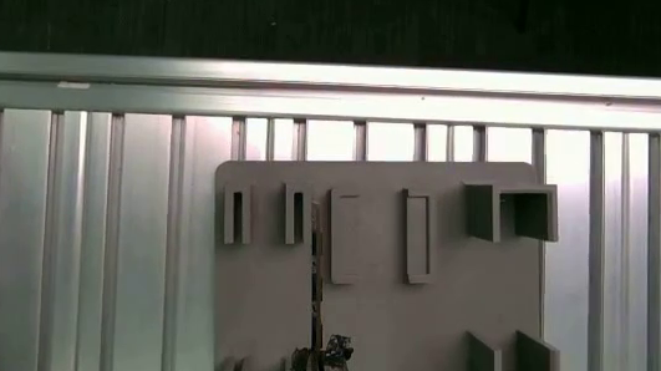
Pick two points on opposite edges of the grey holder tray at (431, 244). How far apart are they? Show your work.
Real span ≈ 20.8 cm
Edge pixels: (215, 296), (540, 299)
Span in the image = sqrt((540 - 215)^2 + (299 - 296)^2) = 325 px
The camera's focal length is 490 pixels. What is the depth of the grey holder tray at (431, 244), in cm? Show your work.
Distance = focal length * real span / span in the image = 490 * 20.8 / 325 = 31.4 cm
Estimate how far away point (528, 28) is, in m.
1.133
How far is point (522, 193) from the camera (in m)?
0.280
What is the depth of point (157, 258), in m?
0.315
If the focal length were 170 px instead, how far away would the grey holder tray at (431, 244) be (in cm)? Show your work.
Distance = focal length * real span / span in the image = 170 * 20.8 / 325 = 10.9 cm
